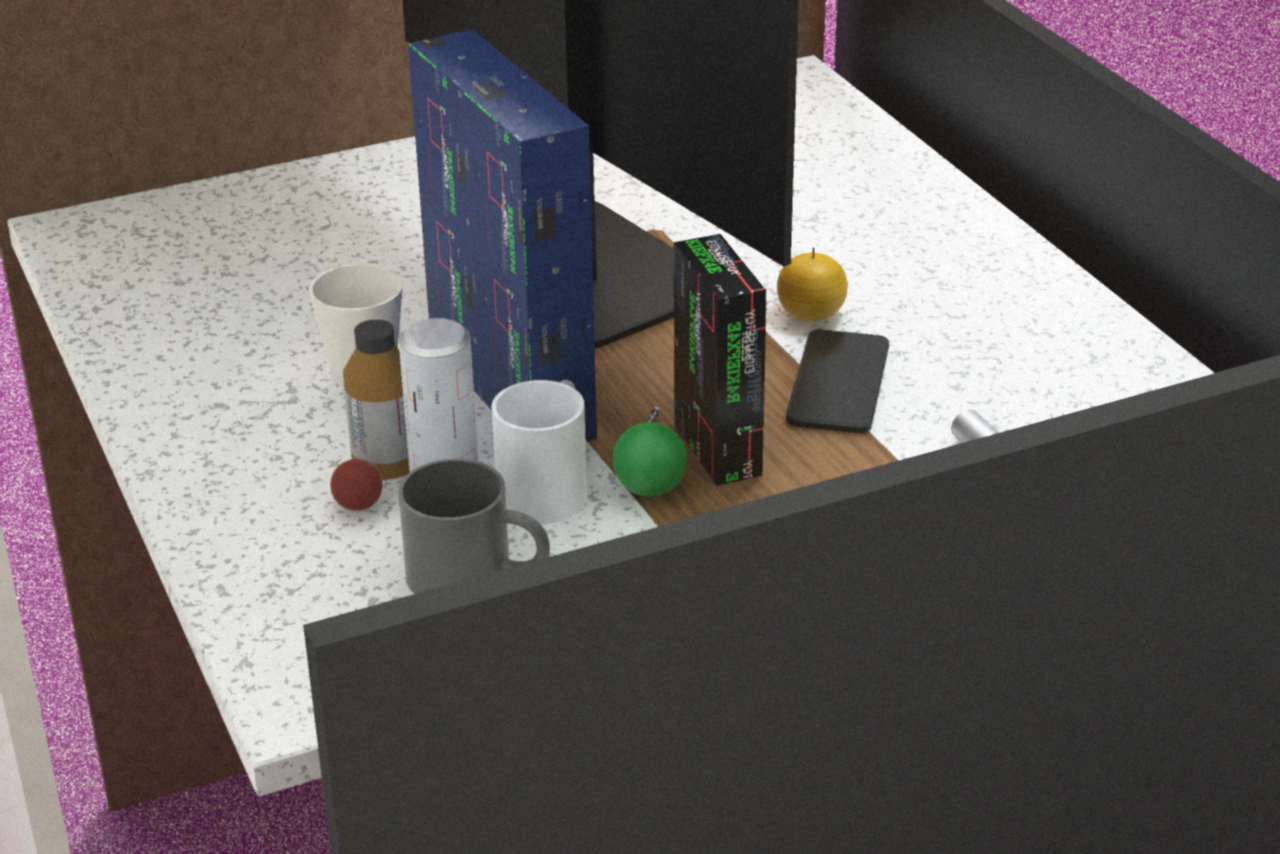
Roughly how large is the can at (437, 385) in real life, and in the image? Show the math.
Actual size ≈ 10.7 cm
Endpoints: (432, 318), (444, 458)
Size in pixels = √((444 − 432)² + (458 − 318)²) = 141 px
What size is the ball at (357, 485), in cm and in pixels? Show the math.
Actual size ≈ 3.9 cm
Endpoints: (330, 485), (382, 485)
Size in pixels = 382 − 330 = 52 px
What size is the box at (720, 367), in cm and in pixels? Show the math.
Actual size ≈ 19.2 cm
Endpoints: (720, 233), (720, 484)
Size in pixels = 484 − 233 = 251 px
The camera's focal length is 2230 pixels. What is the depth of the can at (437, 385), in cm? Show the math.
Distance from the camera = focal length × actual size / size in pixels = 2230 × 10.7 / 141 = 169.2 cm
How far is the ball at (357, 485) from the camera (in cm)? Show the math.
Distance from the camera = focal length × actual size / size in pixels = 2230 × 3.9 / 52 = 167.2 cm
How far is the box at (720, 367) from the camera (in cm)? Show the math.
Distance from the camera = focal length × actual size / size in pixels = 2230 × 19.2 / 251 = 170.6 cm
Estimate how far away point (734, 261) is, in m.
1.672
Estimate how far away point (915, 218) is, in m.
2.078
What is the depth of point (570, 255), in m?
1.674
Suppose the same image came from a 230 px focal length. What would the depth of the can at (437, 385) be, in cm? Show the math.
Distance from the camera = focal length × actual size / size in pixels = 230 × 10.7 / 141 = 17.5 cm
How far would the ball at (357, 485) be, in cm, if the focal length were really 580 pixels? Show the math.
Distance from the camera = focal length × actual size / size in pixels = 580 × 3.9 / 52 = 43.5 cm
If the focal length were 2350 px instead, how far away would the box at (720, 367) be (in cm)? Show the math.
Distance from the camera = focal length × actual size / size in pixels = 2350 × 19.2 / 251 = 179.8 cm
